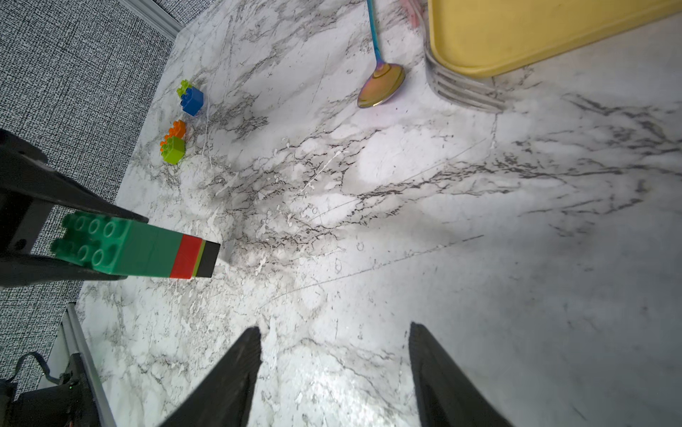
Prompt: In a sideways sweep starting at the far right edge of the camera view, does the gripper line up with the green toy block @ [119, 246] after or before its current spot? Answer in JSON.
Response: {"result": "after"}

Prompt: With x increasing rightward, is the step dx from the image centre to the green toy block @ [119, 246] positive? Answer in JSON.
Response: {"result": "no"}

